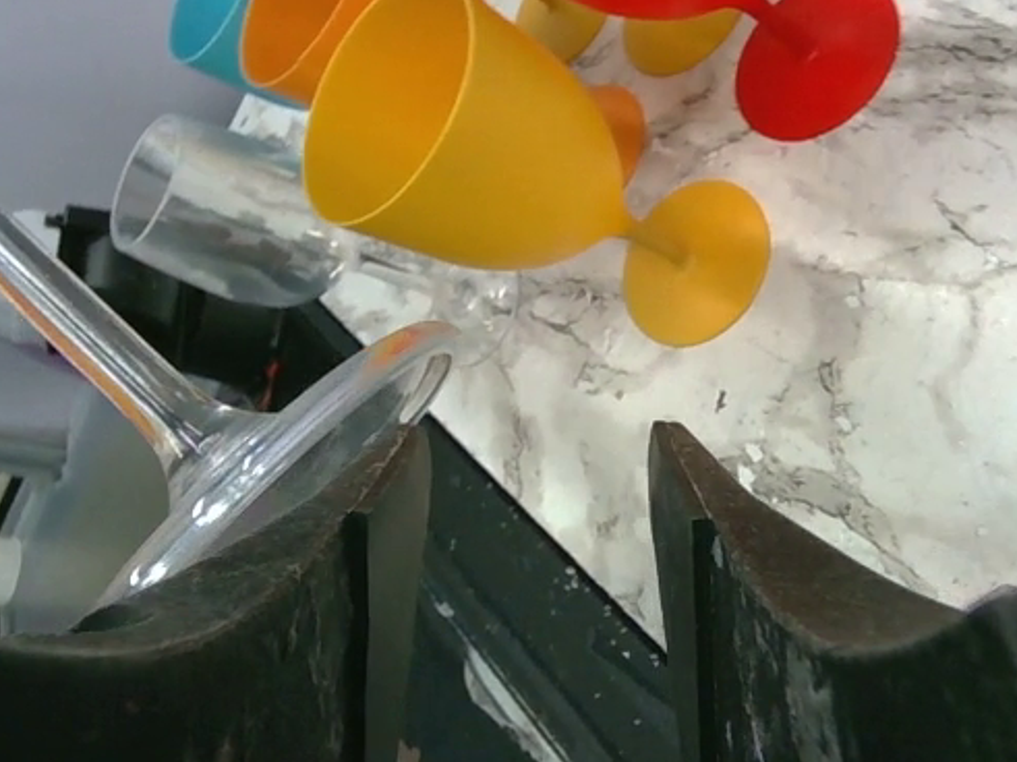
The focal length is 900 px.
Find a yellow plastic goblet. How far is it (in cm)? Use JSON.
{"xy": [462, 164], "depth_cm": 25.3}
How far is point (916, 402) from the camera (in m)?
0.306
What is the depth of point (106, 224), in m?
0.510
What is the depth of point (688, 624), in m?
0.114
